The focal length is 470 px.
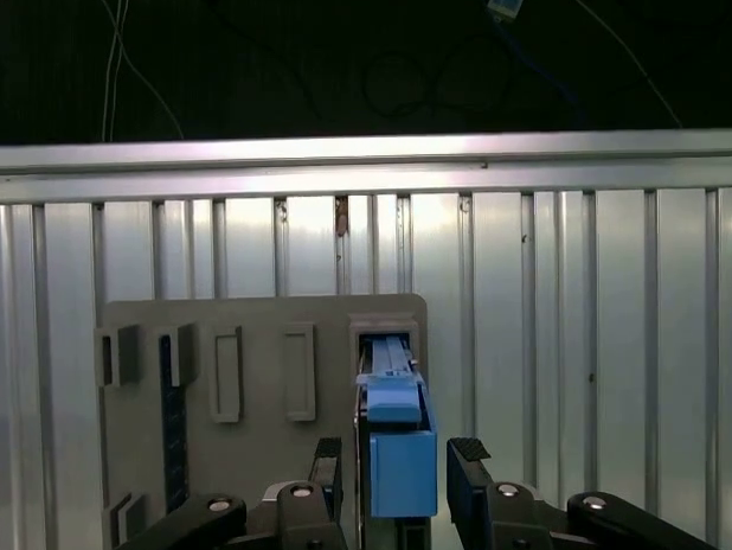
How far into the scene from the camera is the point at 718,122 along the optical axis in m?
1.130

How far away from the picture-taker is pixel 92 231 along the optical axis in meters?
0.307

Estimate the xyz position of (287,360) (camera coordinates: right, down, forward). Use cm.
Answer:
(-4.9, 5.3, 29.1)

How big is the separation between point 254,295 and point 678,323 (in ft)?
0.911

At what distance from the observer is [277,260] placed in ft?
1.010

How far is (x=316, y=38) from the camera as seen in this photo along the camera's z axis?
1131 mm

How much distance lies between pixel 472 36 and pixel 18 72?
1117 mm

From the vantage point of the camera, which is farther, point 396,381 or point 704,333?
point 704,333

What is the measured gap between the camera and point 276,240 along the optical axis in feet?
1.012

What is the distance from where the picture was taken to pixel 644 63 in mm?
1123

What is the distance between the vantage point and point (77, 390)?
30.9 cm

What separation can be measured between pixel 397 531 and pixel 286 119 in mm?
1110

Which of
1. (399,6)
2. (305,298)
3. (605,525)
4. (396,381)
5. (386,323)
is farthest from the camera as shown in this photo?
(399,6)

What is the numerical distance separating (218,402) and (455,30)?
1.108m

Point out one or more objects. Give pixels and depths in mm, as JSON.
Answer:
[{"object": "disk", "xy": [399, 437], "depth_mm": 145}]

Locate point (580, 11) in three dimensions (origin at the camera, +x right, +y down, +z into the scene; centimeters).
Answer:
(51.5, -63.2, 111.6)

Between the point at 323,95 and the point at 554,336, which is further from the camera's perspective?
the point at 323,95

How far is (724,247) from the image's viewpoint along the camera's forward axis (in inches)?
11.93
